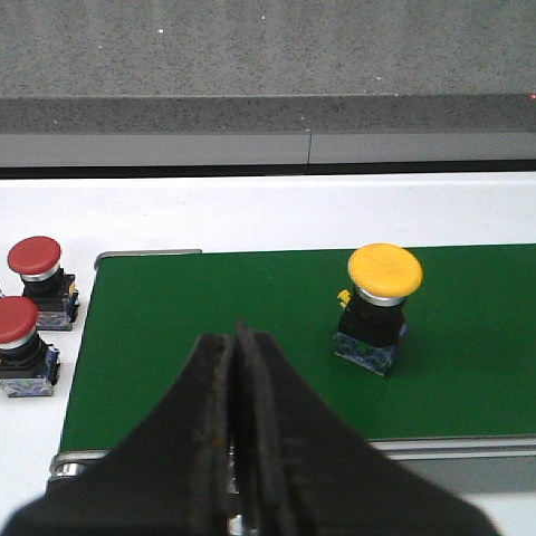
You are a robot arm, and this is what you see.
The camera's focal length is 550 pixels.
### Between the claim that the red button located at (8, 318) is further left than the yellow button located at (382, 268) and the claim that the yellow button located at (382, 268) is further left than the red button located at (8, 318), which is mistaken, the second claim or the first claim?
The second claim.

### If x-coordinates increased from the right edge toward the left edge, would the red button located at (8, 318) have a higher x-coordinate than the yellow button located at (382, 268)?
Yes.

